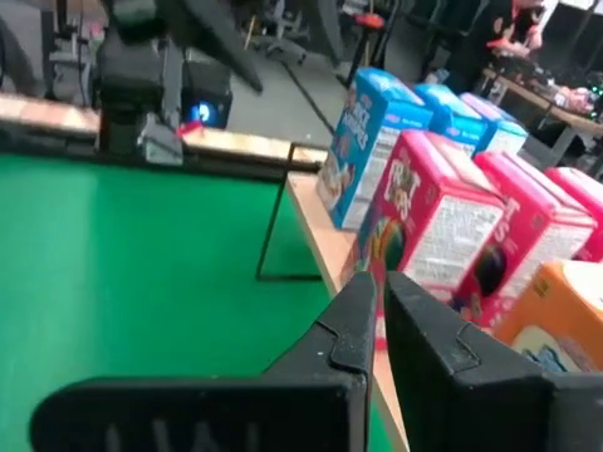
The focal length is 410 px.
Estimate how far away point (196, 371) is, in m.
0.366
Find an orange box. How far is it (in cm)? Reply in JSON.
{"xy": [583, 324], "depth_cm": 14.8}
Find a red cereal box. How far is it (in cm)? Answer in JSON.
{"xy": [435, 212], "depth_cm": 20.5}
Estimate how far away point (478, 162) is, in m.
0.266
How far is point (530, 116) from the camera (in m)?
3.234
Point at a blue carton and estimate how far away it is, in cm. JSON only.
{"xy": [385, 111], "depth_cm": 30.3}
